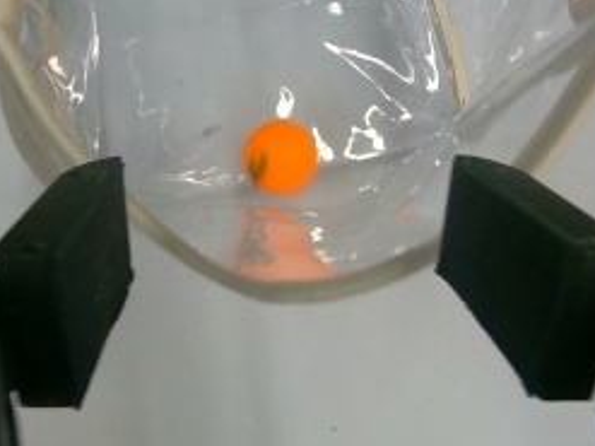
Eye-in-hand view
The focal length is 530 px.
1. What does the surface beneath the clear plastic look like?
It is a plain, pale grey or whitish surface.
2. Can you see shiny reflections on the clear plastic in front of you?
Yes, there are bright, shiny reflections on the clear plastic.
3. What depth does the camera see the orange ball seen at column 283, row 157 at, in centimeters?
About 29.9 centimetres.
4. What's the camera's distance to the surface at column 548, row 242, in centimeters?
About 7.7 centimetres.
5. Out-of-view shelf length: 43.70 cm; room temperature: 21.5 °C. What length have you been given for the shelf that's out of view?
The shelf's length is given as 43.70 cm.
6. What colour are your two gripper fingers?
My gripper fingers are black.
